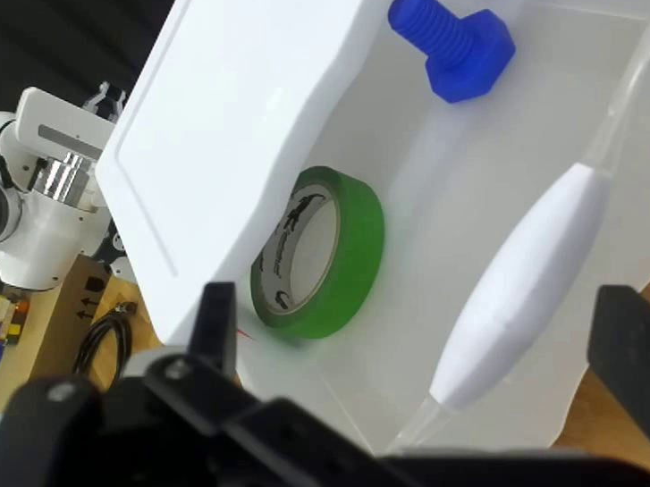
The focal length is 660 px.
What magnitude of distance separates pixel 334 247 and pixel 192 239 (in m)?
0.084

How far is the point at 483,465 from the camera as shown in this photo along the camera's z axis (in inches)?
3.83

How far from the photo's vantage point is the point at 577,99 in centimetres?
30.2

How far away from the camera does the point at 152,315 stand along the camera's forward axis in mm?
380

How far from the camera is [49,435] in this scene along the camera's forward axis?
9.6cm

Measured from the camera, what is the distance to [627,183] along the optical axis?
22.1cm

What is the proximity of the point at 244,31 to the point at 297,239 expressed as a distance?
0.144 metres

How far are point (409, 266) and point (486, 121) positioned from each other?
3.46 inches

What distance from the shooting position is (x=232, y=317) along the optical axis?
139mm

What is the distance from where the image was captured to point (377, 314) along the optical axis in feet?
1.208

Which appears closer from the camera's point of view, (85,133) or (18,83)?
(85,133)

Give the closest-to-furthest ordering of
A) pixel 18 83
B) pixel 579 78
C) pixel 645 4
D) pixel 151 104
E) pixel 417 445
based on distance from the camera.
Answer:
pixel 417 445, pixel 645 4, pixel 579 78, pixel 151 104, pixel 18 83

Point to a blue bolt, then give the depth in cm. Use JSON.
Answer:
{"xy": [469, 54], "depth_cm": 34.6}

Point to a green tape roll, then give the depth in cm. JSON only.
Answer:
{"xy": [353, 259], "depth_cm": 37.4}

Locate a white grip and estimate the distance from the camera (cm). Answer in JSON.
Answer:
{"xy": [523, 290], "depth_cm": 21.1}

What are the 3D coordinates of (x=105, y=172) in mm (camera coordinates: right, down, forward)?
(-198, -64, 584)

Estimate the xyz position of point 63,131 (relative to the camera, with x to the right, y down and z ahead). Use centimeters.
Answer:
(-35.2, -15.0, 86.3)

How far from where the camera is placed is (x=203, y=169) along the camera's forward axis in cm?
41.0

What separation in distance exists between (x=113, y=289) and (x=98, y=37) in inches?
39.10

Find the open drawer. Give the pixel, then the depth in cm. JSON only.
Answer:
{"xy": [581, 71], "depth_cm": 30.4}

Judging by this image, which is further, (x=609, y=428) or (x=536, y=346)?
(x=609, y=428)
